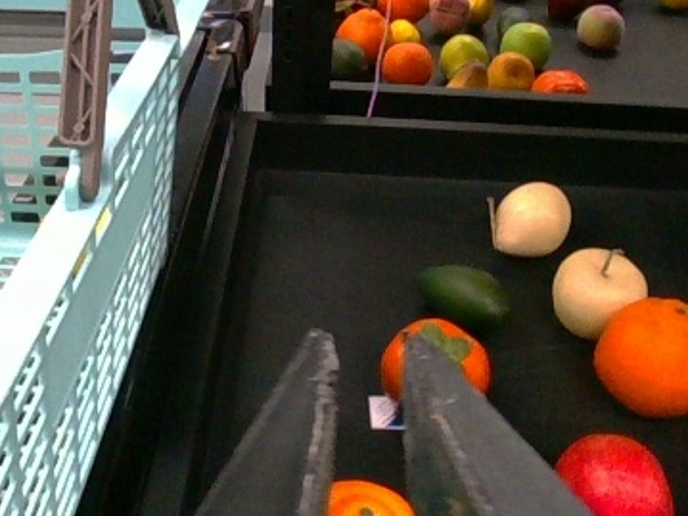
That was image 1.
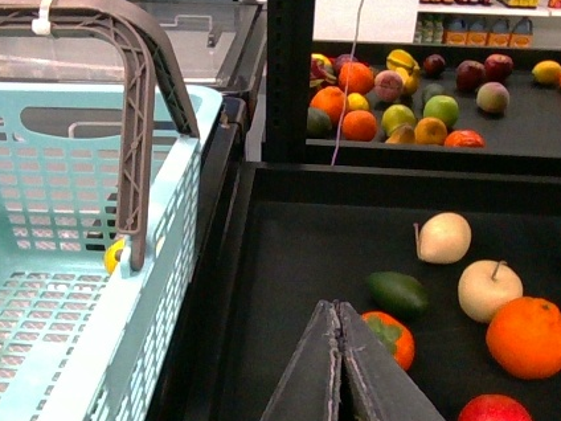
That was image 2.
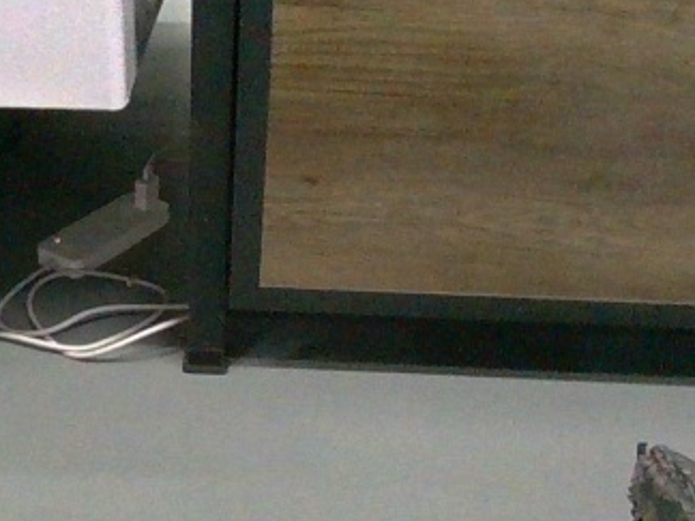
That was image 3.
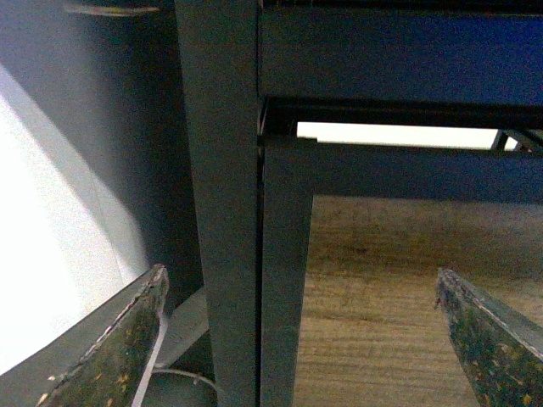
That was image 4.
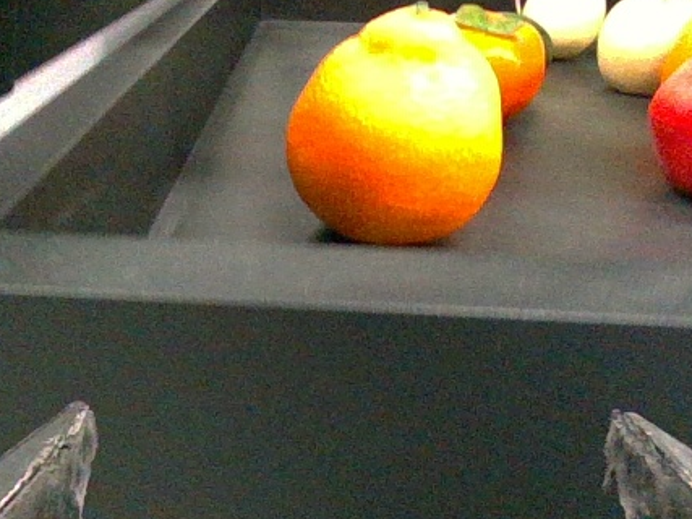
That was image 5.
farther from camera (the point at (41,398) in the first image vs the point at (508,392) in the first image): the point at (508,392) in the first image
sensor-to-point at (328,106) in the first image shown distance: 97.7 cm
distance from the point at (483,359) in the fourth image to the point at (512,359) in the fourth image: 1.0 cm
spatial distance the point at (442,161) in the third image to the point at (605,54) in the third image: 17.3 cm
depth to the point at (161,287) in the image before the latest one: 9.2 cm
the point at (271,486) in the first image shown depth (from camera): 7.4 cm
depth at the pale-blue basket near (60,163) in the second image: 50.0 cm
